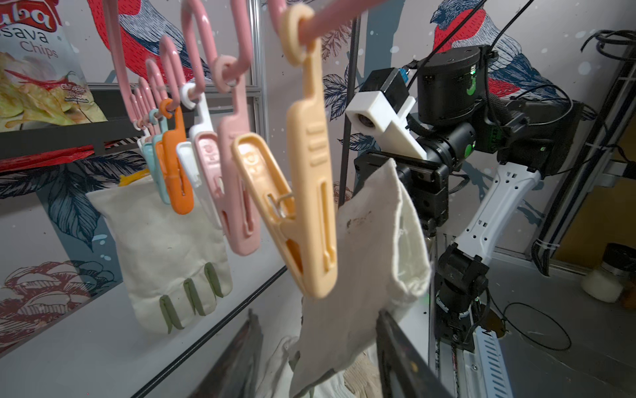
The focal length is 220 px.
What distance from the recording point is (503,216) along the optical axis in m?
0.436

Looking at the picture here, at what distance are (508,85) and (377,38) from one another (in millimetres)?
377

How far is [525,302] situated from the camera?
55.1cm

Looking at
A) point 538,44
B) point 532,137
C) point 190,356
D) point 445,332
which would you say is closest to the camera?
point 532,137

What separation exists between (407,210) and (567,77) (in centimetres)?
77.5

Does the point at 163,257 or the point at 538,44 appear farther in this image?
the point at 538,44

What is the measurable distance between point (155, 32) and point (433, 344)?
3.106 ft

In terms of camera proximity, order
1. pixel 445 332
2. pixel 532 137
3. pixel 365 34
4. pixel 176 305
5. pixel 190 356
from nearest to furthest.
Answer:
1. pixel 176 305
2. pixel 532 137
3. pixel 190 356
4. pixel 445 332
5. pixel 365 34

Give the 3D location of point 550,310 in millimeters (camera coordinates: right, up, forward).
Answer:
(559, -260, 533)

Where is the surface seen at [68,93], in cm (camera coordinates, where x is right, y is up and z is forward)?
(-40.4, 15.4, 36.2)

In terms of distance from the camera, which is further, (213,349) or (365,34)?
(365,34)

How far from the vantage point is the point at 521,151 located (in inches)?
16.17

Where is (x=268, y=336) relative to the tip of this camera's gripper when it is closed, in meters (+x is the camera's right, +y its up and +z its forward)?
(-0.099, -0.222, 0.362)

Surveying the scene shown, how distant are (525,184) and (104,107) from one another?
857 mm

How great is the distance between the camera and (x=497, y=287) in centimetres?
59.0

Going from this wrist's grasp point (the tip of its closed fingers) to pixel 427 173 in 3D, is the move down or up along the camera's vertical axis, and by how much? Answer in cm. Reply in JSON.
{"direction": "up", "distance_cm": 6.9}

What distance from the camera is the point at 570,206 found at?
597mm

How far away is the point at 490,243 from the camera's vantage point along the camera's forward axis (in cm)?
44.6

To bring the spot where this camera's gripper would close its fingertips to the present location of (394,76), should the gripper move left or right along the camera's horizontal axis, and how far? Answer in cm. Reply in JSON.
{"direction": "right", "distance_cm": 6.3}

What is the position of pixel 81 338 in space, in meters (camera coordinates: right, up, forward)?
(-0.459, -0.264, 0.436)

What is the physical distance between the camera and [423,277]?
0.287 ft

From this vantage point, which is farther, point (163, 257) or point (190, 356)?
point (190, 356)

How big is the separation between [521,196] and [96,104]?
0.818 meters

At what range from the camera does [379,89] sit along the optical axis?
0.599 ft

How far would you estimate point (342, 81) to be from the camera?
767 millimetres

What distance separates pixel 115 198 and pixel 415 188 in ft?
1.060

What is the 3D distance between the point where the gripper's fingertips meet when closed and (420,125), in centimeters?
24.2
